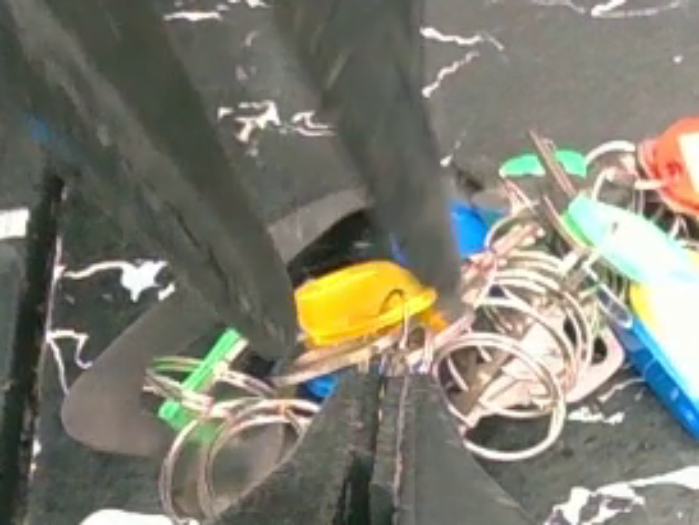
**What's the additional depth of the surface at (692, 249) compared with the surface at (239, 311), in millimeters?**
109 mm

**Say the depth of the surface at (11, 257). Answer in millimeters.**
298 mm

**What's the z-distance of the surface at (554, 408) from the camera, in millimeters?**
245 mm

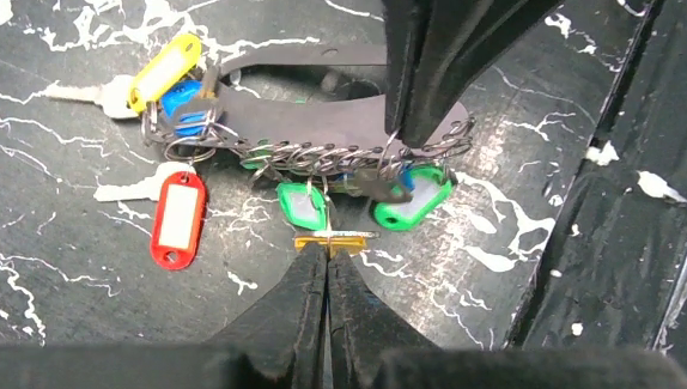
**What's the additional depth of the surface at (356, 87) compared with the surface at (61, 376), in millimeters?**
245 mm

**Say the depth of the surface at (626, 314). Answer in millimeters.**
272 mm

**What's the z-distance of the surface at (608, 223) from the camera, in millimeters?**
280 mm

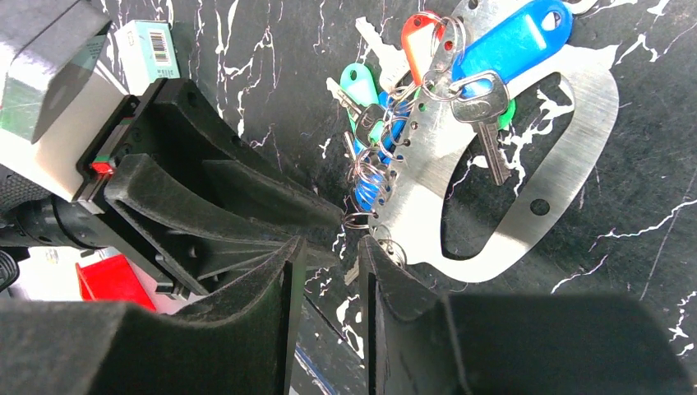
**Say the depth of the surface at (561, 164). Answer in millimeters.**
150 mm

**What's the z-distance of the surface at (647, 266) from the camera, in millimeters?**
140 mm

